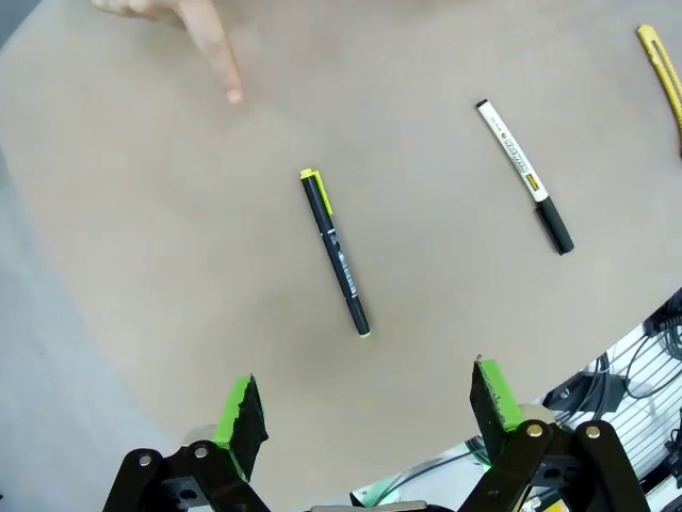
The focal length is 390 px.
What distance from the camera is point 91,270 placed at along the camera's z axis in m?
0.300

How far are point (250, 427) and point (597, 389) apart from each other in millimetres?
528

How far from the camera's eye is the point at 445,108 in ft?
0.875

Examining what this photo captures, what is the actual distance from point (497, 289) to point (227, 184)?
0.228m

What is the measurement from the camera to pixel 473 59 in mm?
258

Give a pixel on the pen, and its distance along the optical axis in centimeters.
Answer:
(336, 255), 28.2 centimeters

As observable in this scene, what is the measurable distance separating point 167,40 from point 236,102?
0.089 meters

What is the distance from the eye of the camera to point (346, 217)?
28.6 centimetres

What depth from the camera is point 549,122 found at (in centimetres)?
26.5

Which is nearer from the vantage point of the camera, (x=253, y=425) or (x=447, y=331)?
(x=253, y=425)

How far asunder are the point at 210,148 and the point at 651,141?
0.389 m

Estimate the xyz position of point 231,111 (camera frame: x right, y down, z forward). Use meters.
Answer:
(-0.082, -0.112, 0.271)

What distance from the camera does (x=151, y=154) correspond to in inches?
10.98

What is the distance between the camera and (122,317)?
0.308m

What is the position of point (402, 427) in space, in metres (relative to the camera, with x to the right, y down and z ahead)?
(0.056, 0.150, 0.322)

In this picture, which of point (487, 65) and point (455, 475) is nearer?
point (487, 65)

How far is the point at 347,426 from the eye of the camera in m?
0.322

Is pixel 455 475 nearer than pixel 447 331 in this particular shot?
No
